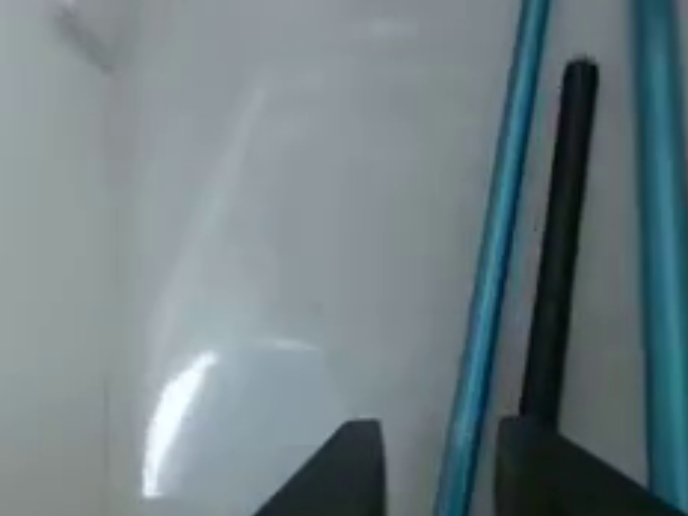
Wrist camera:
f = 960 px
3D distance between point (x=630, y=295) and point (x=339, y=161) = 5.0 centimetres.
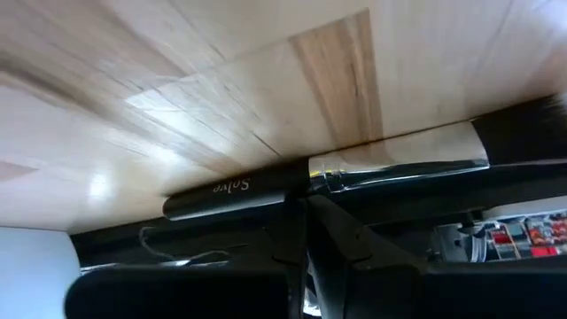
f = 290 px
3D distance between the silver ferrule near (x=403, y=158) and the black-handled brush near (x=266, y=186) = 4.6 centimetres.
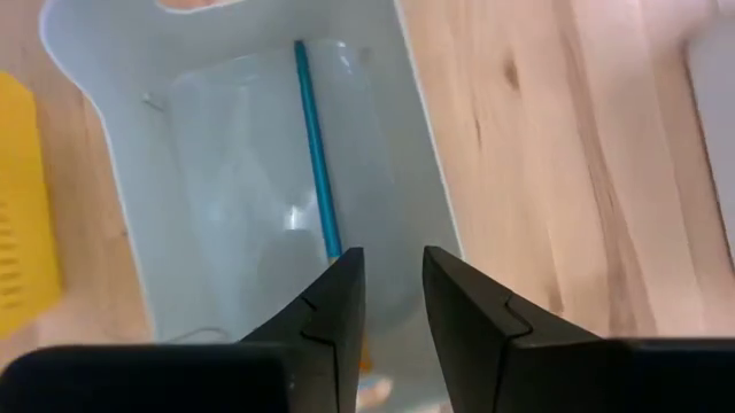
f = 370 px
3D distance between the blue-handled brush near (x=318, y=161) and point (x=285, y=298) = 8.4 centimetres.
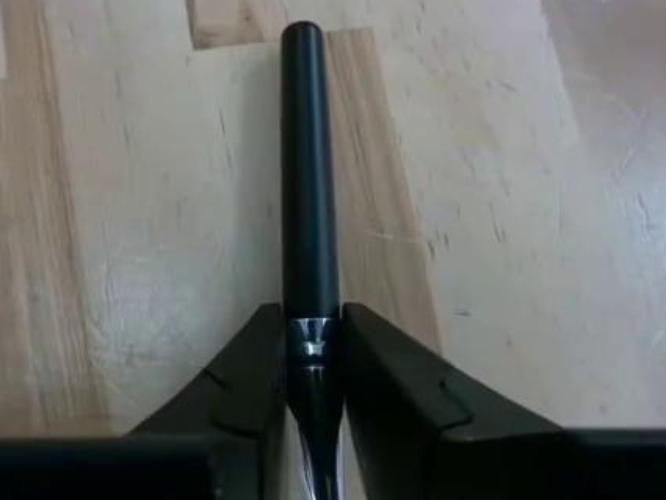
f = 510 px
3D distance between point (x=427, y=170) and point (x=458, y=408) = 6.8 centimetres.
